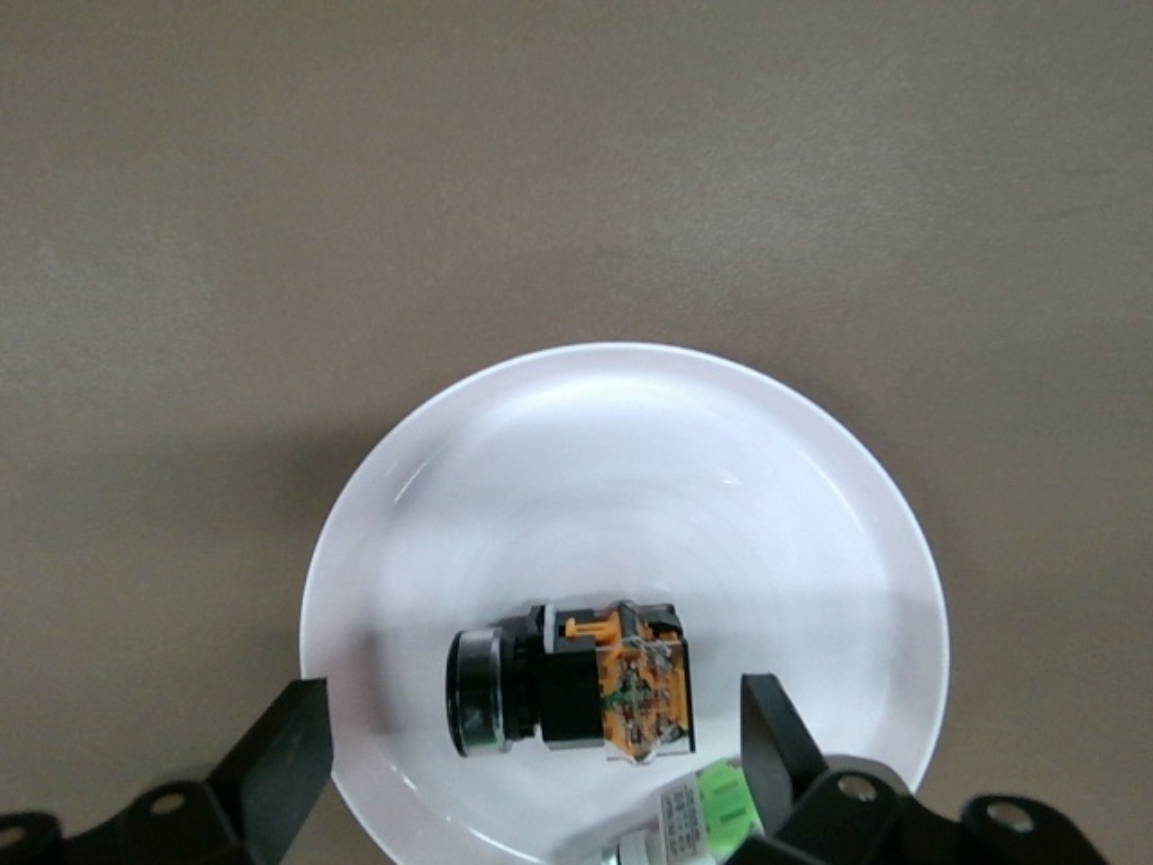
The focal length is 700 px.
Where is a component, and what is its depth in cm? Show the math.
Position in the image: (595, 676)
Opposite edges: (448, 690), (689, 680)
Size in the image = sqrt((689 - 448)^2 + (690 - 680)^2) = 241 px
Actual size ≈ 6.5 cm
Depth = focal length * actual size / size in the image = 700 * 6.5 / 241 = 18.9 cm
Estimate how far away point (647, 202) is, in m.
0.200
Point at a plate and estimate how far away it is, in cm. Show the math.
Position in the image: (599, 473)
Opposite edges: (301, 662), (917, 527)
Size in the image = sqrt((917 - 301)^2 + (662 - 527)^2) = 631 px
Actual size ≈ 18.0 cm
Depth = focal length * actual size / size in the image = 700 * 18.0 / 631 = 20.0 cm
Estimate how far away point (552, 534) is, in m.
0.210
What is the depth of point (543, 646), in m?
0.191
